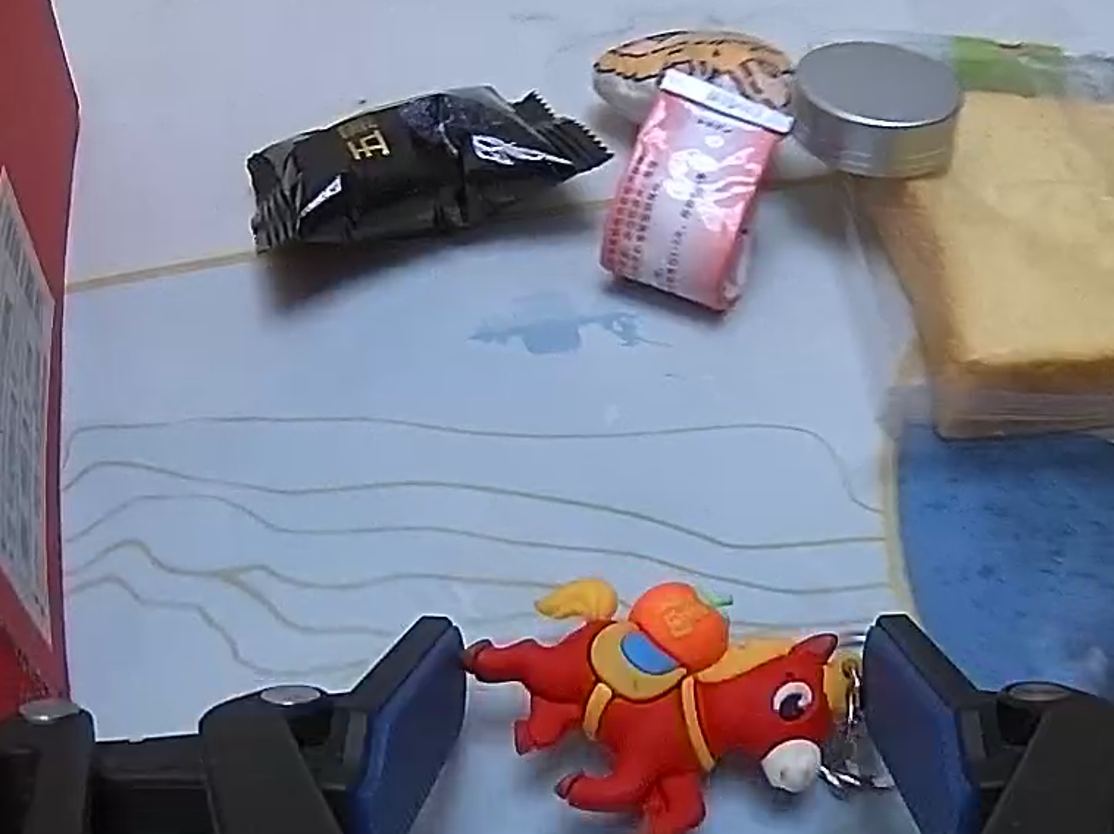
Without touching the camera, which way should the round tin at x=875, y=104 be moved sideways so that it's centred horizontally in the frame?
left
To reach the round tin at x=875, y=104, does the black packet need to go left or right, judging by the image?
right
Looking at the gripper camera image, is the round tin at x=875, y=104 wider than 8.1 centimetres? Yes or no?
no
